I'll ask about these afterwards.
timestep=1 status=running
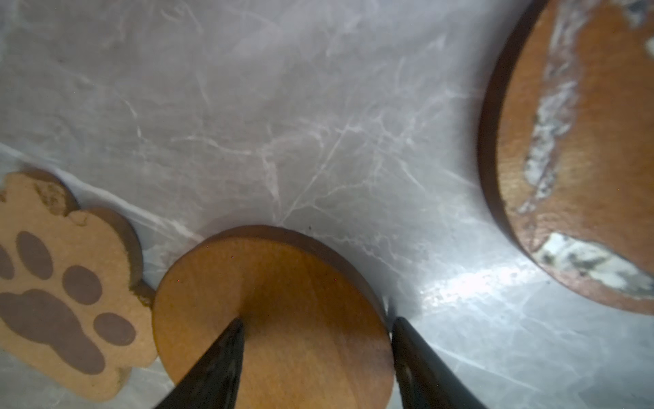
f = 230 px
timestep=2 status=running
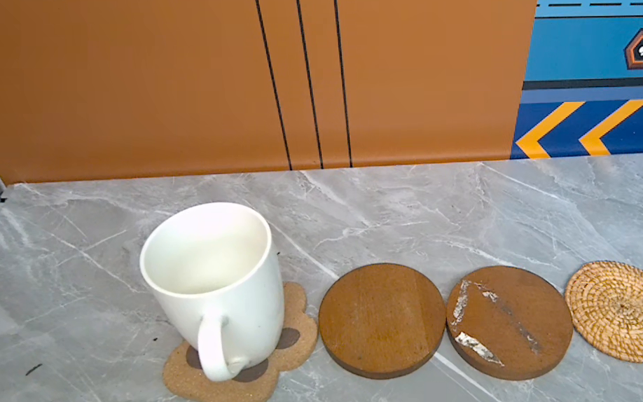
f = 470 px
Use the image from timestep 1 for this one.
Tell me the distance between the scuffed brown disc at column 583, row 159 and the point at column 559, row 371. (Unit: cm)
about 8 centimeters
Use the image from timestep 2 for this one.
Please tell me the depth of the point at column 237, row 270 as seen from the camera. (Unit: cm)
about 38 centimeters
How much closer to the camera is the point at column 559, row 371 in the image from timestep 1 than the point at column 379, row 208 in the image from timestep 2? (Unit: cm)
42 centimeters
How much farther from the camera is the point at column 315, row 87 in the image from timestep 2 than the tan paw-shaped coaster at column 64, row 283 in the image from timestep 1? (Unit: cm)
44 centimeters
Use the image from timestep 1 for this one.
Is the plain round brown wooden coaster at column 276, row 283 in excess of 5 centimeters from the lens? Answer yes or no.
yes
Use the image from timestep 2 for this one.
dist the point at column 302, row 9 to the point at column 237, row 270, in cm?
about 26 centimeters
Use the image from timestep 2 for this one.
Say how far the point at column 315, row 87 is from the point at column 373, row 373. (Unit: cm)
about 31 centimeters
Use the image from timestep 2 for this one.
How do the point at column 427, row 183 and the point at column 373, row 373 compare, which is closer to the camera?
the point at column 373, row 373
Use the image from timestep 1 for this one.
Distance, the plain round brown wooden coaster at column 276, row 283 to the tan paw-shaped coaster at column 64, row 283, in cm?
about 11 centimeters
